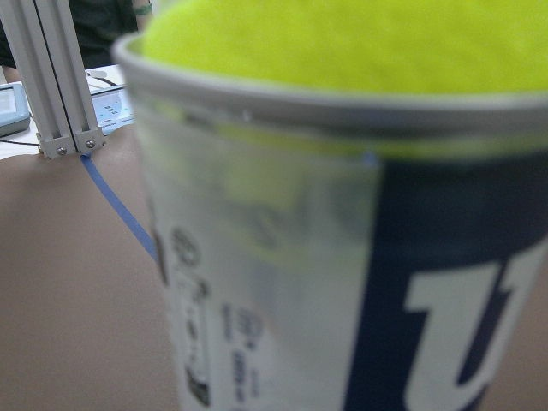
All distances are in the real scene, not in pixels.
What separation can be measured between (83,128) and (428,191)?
44.1 centimetres

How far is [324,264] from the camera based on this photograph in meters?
0.123

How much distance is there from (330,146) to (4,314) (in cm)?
27.8

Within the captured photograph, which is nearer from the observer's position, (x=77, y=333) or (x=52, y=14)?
(x=77, y=333)

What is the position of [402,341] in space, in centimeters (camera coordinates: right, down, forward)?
(4.4, 4.6, 13.6)

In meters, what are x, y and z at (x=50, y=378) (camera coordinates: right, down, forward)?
(-0.138, 0.106, 0.245)

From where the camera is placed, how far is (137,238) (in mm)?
356

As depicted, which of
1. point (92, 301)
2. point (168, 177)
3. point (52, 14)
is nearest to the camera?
point (168, 177)

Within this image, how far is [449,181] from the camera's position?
139 millimetres

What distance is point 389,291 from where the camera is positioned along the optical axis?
13.0 centimetres

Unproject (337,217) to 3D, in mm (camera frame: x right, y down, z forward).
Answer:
(20, 3, 123)

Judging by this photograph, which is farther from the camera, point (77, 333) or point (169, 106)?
point (77, 333)

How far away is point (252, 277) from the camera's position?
125 millimetres

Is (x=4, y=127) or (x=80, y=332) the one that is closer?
(x=80, y=332)

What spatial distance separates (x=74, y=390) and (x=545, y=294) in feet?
1.122

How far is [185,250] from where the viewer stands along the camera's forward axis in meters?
0.142

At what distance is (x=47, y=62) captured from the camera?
41.3cm

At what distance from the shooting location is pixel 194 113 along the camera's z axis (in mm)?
159

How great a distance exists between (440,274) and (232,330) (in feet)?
0.244

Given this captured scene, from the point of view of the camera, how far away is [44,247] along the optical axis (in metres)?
0.343

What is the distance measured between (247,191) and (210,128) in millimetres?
40

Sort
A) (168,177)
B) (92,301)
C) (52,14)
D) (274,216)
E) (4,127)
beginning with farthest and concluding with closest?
1. (4,127)
2. (52,14)
3. (92,301)
4. (168,177)
5. (274,216)

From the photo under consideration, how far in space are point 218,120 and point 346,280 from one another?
0.078 m
